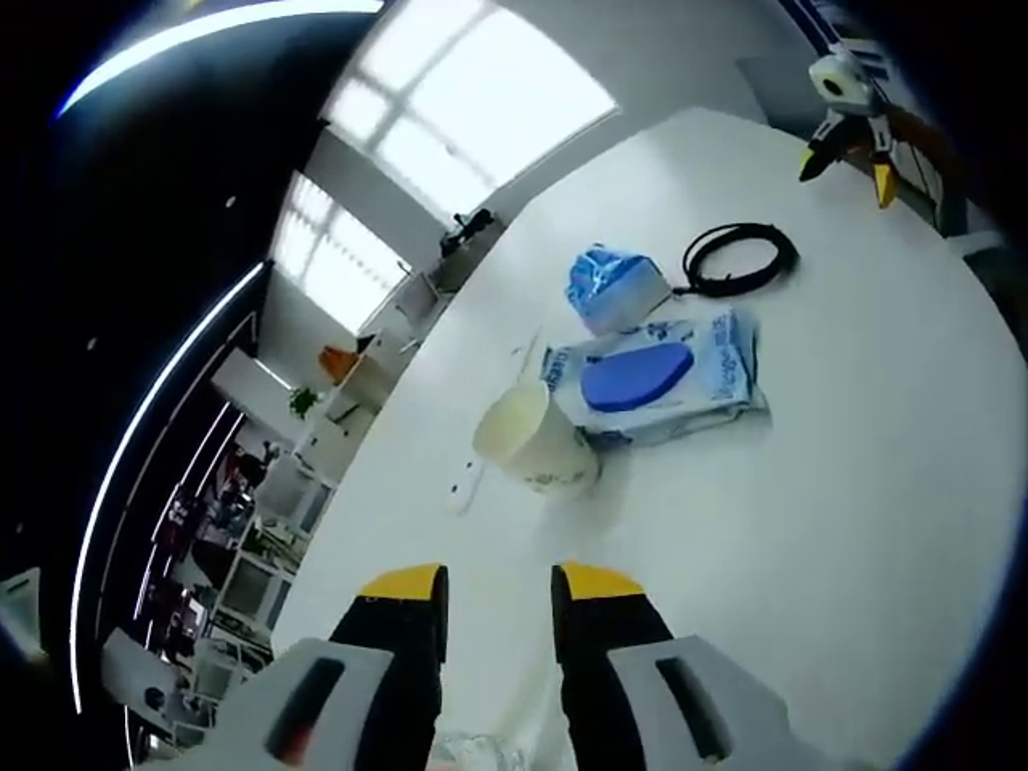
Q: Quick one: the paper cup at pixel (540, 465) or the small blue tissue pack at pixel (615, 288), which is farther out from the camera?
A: The small blue tissue pack
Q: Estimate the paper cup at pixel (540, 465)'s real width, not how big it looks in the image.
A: 5.9 cm
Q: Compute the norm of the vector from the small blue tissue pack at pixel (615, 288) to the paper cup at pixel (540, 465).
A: 21.8 cm
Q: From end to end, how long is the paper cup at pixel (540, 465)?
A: 9.5 cm
